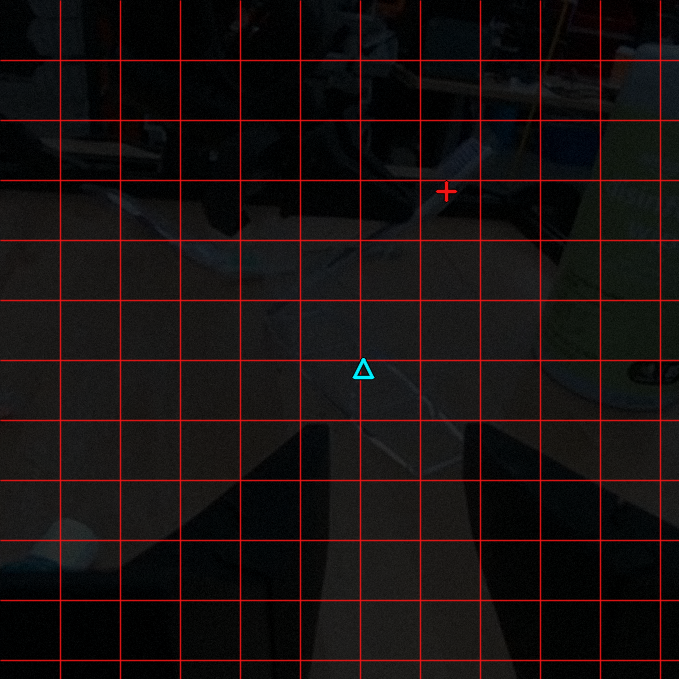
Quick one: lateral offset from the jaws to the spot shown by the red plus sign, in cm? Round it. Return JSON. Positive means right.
{"right_cm": 5}
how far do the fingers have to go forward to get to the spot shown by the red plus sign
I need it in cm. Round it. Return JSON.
{"value_cm": 27}
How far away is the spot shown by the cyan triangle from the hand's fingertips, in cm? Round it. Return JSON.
{"value_cm": 30}
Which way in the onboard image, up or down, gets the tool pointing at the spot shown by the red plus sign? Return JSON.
{"value": "up"}
